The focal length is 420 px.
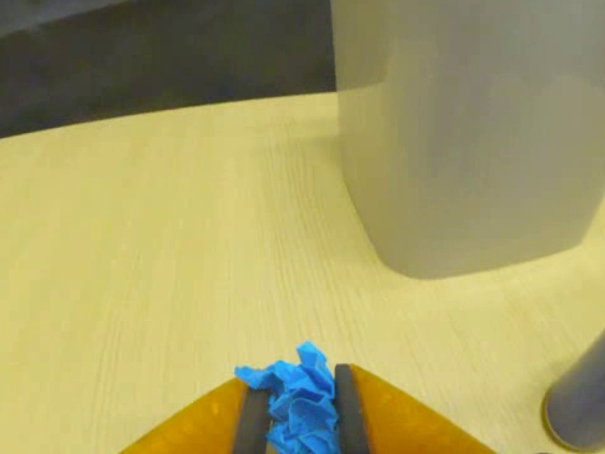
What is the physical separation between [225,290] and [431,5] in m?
0.25

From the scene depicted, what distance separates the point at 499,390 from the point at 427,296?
3.78 inches

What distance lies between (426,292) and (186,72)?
1.798 feet

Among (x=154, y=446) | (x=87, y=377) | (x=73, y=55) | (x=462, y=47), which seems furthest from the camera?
(x=73, y=55)

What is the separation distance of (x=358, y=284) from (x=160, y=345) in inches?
5.85

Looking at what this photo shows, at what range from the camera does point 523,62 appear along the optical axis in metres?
0.18

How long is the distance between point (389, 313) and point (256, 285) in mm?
99

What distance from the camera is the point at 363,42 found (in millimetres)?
242

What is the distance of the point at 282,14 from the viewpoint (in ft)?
1.88

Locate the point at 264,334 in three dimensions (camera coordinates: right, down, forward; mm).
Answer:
(-25, 81, 261)

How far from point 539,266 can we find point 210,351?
262 mm

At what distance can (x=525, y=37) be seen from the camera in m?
0.17

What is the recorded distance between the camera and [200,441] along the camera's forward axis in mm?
93

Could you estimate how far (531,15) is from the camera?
0.16m

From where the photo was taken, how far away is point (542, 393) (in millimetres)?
206

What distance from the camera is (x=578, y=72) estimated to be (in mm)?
183

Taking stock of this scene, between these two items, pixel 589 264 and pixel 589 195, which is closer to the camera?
pixel 589 195

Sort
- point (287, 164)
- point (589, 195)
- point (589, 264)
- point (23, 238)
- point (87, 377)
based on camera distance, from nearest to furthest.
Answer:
1. point (87, 377)
2. point (589, 195)
3. point (589, 264)
4. point (23, 238)
5. point (287, 164)

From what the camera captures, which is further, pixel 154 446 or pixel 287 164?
pixel 287 164

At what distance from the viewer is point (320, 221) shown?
358 mm

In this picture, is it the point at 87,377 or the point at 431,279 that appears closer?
the point at 87,377

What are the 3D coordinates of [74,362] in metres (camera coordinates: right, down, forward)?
(-0.154, 0.108, 0.235)

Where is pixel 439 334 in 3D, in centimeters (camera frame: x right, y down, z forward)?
(9.1, 8.2, 25.4)
